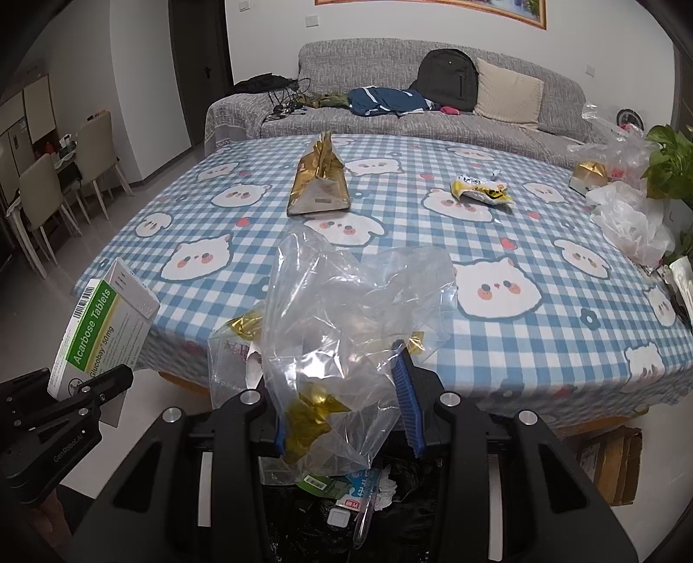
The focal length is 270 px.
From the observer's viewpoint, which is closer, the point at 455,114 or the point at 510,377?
the point at 510,377

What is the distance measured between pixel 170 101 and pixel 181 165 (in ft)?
2.590

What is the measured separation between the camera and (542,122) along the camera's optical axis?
1.087 meters

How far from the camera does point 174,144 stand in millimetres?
2164

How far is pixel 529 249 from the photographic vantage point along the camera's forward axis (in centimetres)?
28.0

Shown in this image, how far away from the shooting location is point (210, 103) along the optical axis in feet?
8.092

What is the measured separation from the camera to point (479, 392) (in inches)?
6.92

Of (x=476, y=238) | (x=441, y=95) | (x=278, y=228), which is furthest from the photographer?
(x=441, y=95)

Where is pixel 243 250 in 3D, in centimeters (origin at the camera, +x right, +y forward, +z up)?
(-12.8, 29.2, 3.7)

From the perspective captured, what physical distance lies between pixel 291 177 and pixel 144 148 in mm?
2667

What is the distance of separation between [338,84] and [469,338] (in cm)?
163.2

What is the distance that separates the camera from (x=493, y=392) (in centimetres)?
17.4

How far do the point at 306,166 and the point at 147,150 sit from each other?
2.709 meters

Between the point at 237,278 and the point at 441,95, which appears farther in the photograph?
the point at 441,95

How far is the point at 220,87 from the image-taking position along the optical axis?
2522 millimetres

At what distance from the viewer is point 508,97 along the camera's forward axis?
103.1 cm

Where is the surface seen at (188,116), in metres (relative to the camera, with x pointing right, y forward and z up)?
(-1.892, 2.194, 1.905)

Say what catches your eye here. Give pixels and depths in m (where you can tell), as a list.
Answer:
- black-lined trash bin (303, 520)
- gold foil bag (321, 182): 0.295 m
- crumpled clear plastic bag (347, 312)
- cardboard box (615, 464)
- yellow snack wrapper (481, 193): 0.340 m
- leafy plant (671, 160)
